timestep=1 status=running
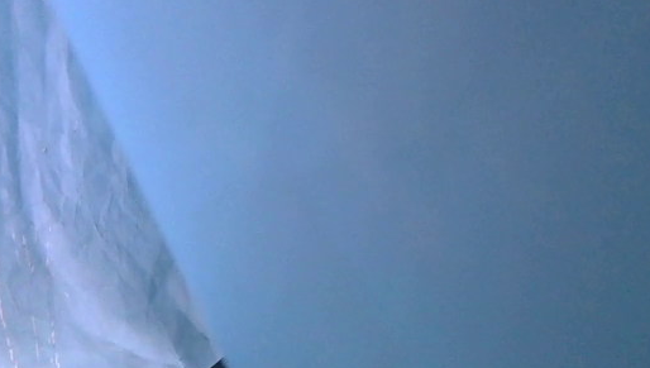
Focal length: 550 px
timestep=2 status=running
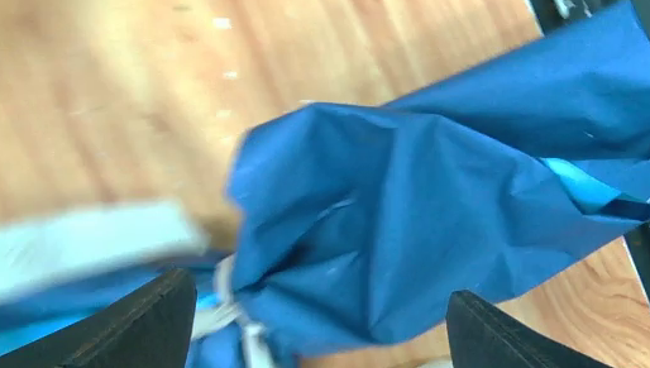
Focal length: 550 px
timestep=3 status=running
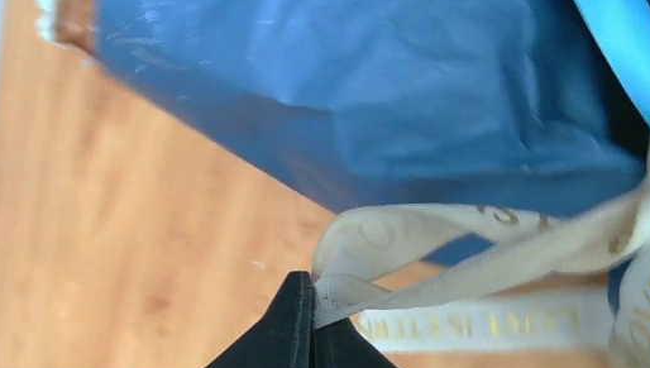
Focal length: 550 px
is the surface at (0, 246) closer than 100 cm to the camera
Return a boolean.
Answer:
true
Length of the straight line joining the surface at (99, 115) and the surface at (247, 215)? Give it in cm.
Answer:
about 14.7 cm
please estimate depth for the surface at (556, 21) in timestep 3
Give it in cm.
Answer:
about 19.2 cm
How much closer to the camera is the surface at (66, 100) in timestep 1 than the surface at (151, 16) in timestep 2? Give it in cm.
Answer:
17.4 cm
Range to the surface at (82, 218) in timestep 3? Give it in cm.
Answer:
about 40.5 cm
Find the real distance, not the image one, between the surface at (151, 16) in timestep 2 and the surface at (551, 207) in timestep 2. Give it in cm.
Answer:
about 22.7 cm
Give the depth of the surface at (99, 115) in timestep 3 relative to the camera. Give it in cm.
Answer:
about 38.5 cm
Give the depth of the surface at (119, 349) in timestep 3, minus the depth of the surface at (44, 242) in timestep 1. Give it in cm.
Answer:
26.6 cm
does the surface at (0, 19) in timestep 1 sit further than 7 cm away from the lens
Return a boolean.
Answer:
true
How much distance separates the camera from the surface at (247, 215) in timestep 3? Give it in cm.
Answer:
about 32.0 cm
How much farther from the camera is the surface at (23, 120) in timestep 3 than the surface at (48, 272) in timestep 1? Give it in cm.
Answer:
30.9 cm
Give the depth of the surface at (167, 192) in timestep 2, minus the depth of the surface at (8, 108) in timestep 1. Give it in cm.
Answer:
19.9 cm
